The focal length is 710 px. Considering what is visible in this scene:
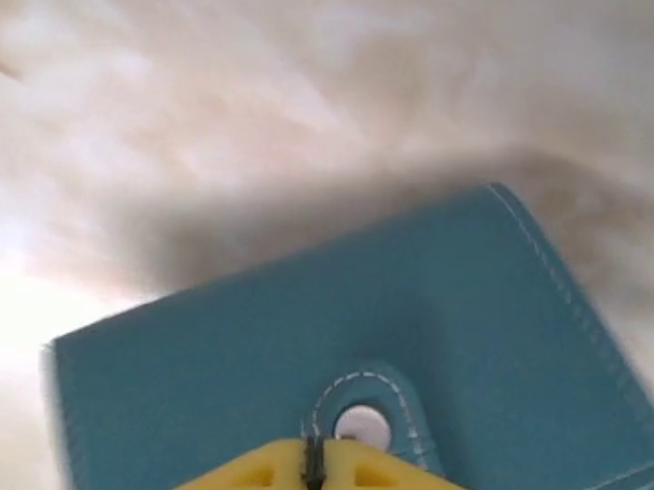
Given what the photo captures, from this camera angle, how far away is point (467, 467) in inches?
5.13

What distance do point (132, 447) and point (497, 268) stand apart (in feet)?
0.265

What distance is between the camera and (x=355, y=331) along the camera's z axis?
0.145 m

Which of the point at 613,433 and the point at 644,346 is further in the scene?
the point at 644,346

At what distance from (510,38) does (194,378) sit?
10.2 centimetres

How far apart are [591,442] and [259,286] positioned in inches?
2.82

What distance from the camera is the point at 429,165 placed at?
169 millimetres

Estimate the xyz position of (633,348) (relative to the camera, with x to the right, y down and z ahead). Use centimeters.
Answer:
(7.6, 2.5, 17.8)

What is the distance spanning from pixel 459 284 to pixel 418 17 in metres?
0.062

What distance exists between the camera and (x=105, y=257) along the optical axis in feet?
0.589

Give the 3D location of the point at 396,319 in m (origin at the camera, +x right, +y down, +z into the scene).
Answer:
(0.014, 0.015, 0.145)

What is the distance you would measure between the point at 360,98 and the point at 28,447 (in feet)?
0.426

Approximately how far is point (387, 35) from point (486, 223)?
0.160 feet

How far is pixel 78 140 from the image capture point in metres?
0.172

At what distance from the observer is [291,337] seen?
14.6cm

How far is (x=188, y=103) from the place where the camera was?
169 millimetres

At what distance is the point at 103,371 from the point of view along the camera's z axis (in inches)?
5.69

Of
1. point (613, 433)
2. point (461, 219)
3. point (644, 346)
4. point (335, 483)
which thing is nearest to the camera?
point (335, 483)

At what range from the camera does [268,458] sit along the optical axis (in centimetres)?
8.5

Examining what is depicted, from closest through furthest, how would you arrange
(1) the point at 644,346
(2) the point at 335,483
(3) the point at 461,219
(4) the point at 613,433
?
(2) the point at 335,483, (4) the point at 613,433, (3) the point at 461,219, (1) the point at 644,346

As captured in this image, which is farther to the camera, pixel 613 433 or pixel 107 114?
pixel 107 114

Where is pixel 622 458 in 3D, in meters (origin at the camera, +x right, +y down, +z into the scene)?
(0.053, 0.038, 0.130)

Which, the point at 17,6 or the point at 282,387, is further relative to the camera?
the point at 17,6
